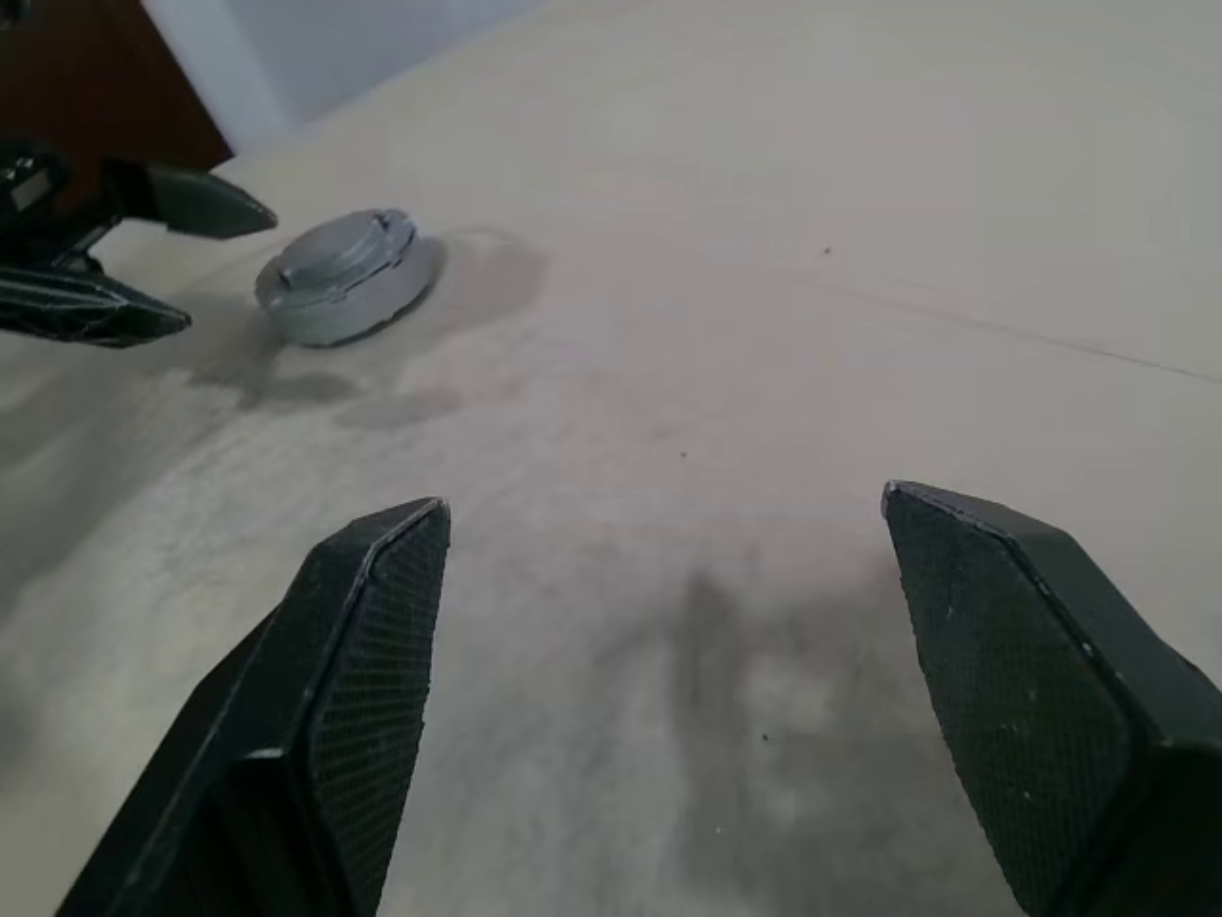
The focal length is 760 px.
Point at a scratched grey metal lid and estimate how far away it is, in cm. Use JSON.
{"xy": [350, 276], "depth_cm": 35.6}
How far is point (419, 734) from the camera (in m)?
0.086
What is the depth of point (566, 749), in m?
0.188
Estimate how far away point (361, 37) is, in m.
0.961
